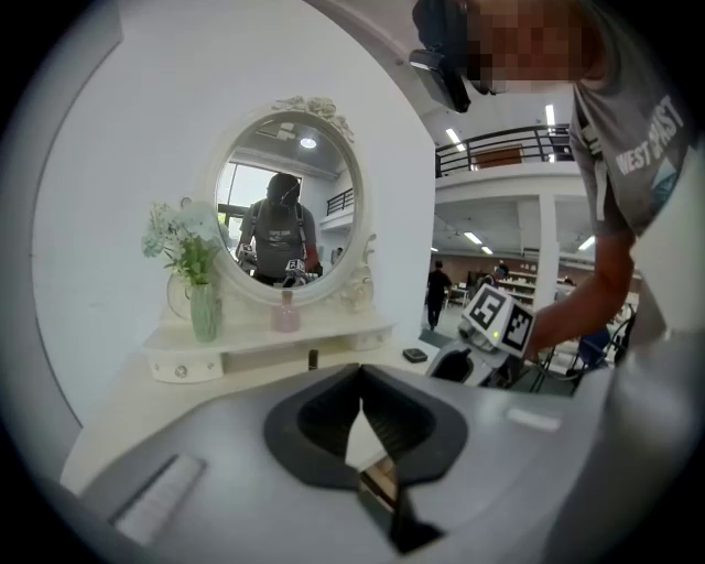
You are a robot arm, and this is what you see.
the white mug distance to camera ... White mug not found
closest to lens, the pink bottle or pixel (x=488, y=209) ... The pink bottle
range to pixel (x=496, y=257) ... 457.2 centimeters
